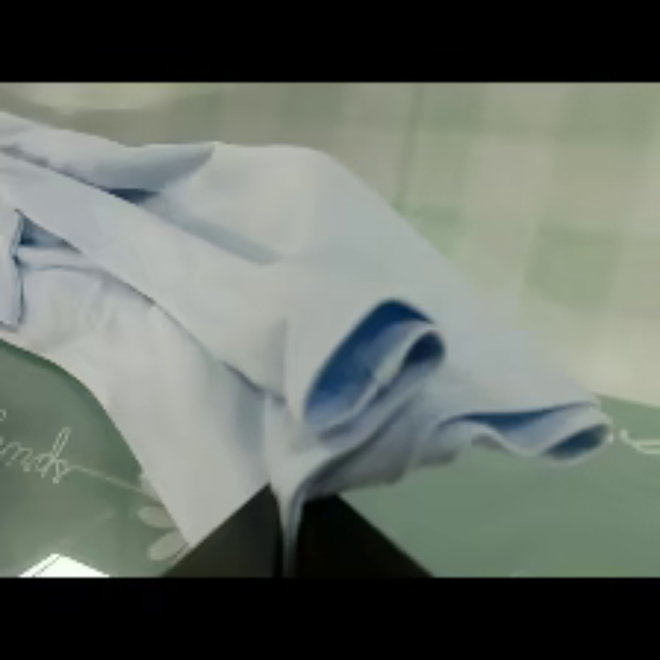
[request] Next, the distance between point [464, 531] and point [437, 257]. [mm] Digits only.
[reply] 149
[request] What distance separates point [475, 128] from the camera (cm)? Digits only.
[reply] 34.6
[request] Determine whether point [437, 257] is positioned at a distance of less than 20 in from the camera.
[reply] Yes.
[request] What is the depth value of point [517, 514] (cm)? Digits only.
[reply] 35.7
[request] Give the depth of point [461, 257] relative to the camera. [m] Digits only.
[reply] 0.355
